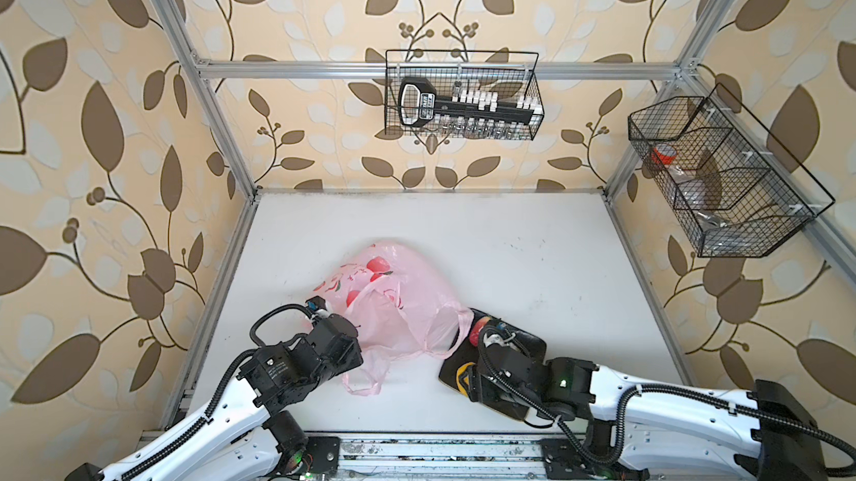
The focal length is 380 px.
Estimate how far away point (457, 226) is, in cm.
114.9
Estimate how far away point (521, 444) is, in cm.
77.6
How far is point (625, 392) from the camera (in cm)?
50.7
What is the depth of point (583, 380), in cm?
54.4
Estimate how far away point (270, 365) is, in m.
0.525
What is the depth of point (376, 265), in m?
0.936
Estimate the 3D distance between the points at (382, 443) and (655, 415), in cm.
51.6
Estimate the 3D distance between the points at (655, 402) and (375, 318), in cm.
61.4
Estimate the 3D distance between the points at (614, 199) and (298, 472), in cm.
119.2
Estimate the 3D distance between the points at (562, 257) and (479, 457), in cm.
56.8
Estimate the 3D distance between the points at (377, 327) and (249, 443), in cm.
38.4
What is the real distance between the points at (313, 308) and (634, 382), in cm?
52.0
